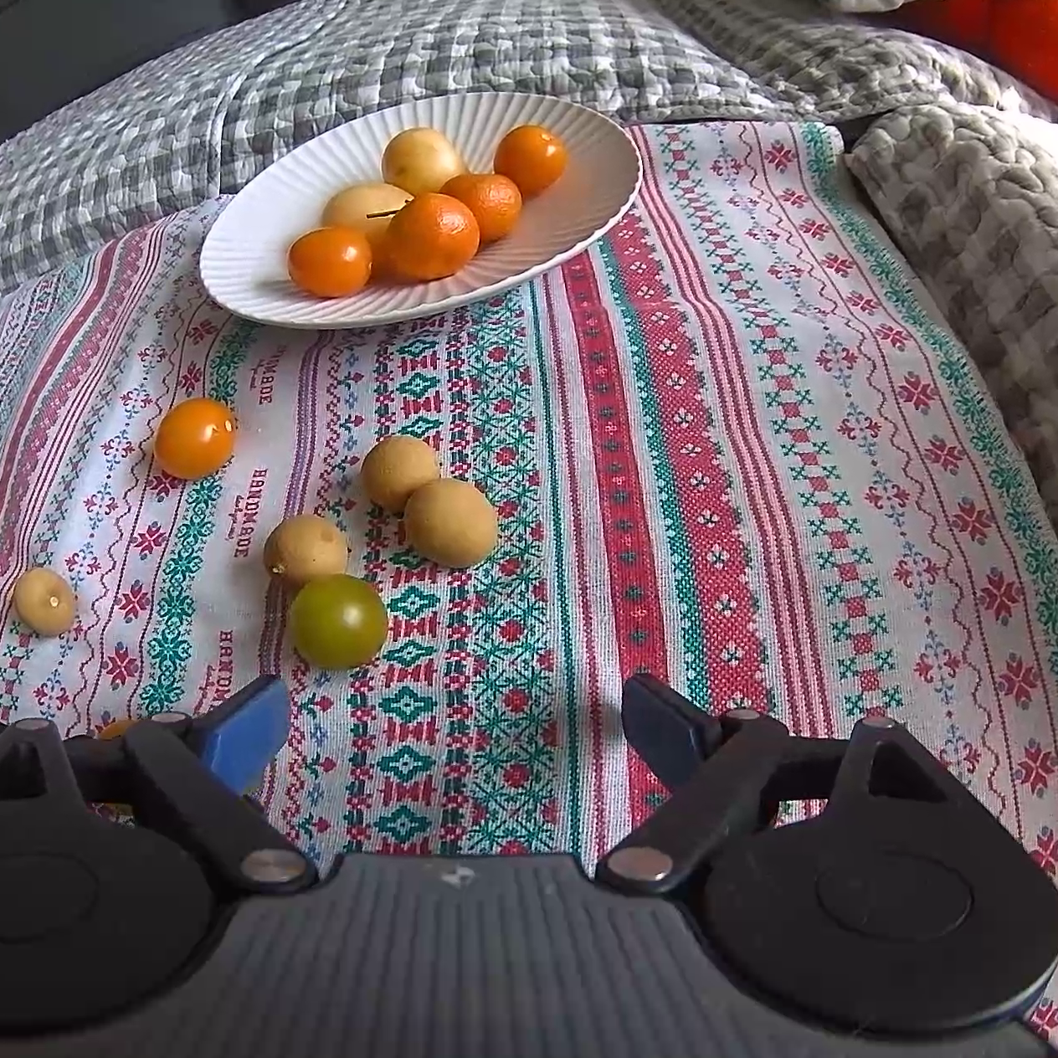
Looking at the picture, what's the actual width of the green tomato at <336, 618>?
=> 2.8 centimetres.
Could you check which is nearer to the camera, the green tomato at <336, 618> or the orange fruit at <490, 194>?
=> The green tomato.
